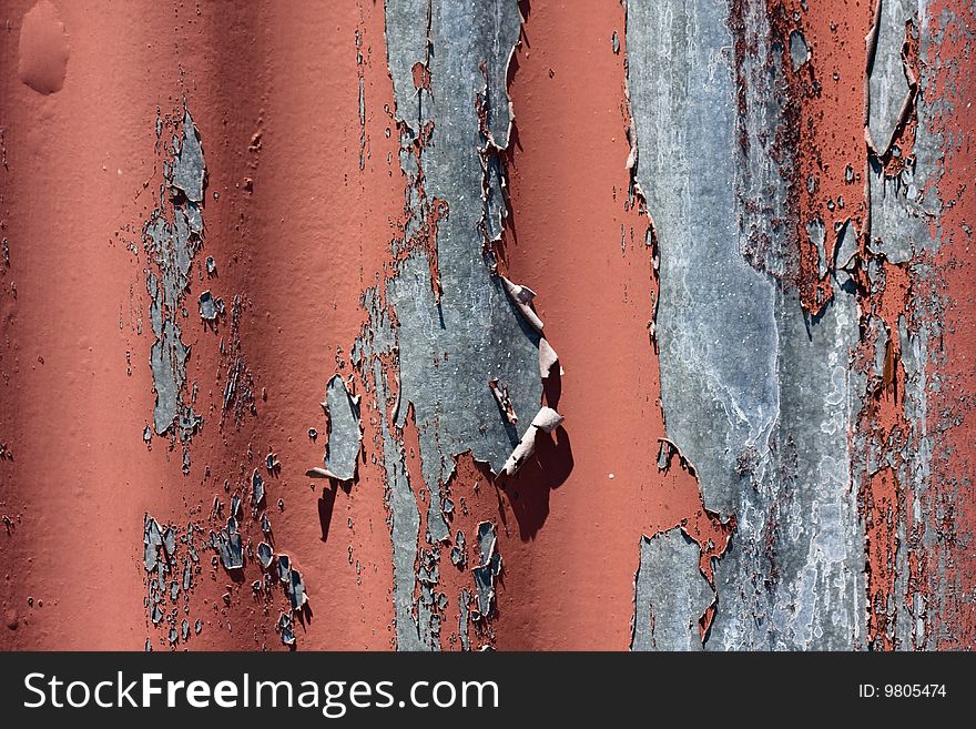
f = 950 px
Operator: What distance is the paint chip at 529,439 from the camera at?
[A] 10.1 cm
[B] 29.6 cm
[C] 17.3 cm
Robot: B
